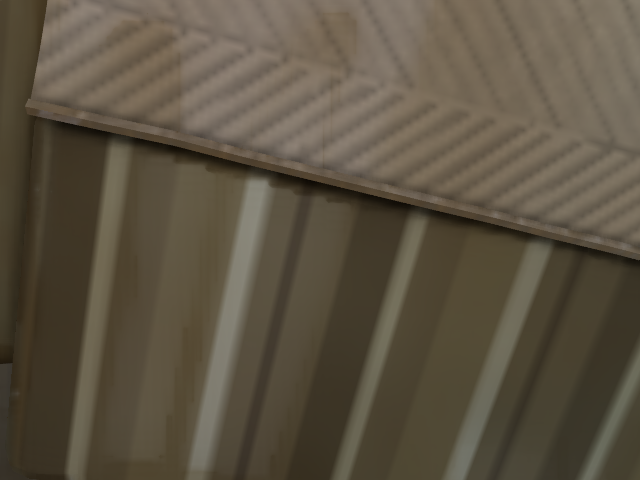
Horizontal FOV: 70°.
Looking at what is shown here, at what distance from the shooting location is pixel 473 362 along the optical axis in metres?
0.29

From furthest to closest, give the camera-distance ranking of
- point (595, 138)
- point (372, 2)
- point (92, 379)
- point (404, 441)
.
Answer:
point (404, 441)
point (92, 379)
point (595, 138)
point (372, 2)

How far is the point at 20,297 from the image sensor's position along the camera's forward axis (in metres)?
0.28

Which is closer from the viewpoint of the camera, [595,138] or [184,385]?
[595,138]

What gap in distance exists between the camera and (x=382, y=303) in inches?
11.03

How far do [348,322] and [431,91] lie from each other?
0.467ft

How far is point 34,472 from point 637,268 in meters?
0.41

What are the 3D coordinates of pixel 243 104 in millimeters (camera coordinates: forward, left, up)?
(243, 41, 72)

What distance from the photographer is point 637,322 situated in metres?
0.29

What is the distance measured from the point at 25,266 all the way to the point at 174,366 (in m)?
0.10

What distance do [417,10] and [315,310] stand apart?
0.580 feet

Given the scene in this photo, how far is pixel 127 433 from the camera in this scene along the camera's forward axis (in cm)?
29.2

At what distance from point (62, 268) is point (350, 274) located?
0.546 ft

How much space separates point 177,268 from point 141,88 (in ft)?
0.33

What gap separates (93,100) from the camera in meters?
0.23

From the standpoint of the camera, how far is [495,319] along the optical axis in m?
0.29

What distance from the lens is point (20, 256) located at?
31.3 cm

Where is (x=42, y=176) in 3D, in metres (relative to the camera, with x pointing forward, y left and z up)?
(0.252, 0.153, 0.035)

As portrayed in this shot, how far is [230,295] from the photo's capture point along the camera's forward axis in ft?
0.90

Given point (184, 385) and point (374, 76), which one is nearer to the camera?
point (374, 76)

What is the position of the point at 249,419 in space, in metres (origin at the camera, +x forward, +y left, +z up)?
(0.295, 0.045, -0.116)

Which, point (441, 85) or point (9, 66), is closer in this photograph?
point (441, 85)

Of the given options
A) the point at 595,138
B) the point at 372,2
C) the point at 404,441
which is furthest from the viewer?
the point at 404,441
